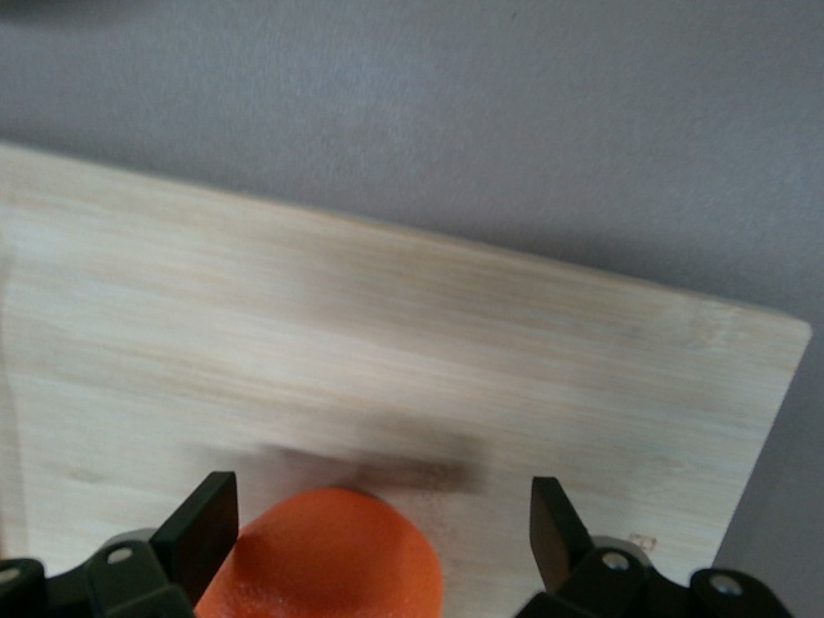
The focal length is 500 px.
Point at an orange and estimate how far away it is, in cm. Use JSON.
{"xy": [330, 552], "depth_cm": 14.1}
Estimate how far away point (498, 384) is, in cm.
16.1
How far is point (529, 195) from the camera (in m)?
0.159
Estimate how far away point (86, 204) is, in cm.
15.2
